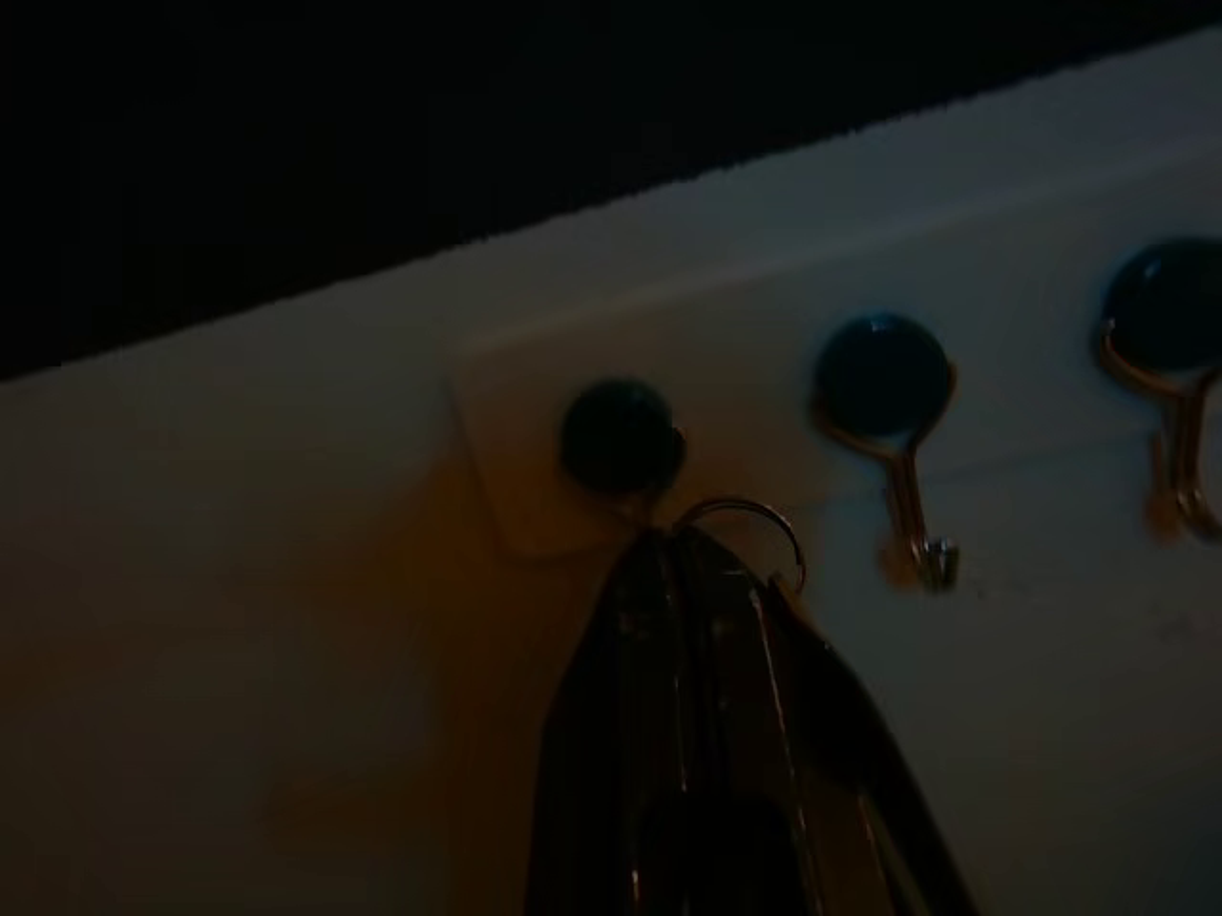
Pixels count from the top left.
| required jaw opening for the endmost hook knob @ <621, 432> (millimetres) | 21 |
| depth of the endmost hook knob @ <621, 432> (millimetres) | 136 |
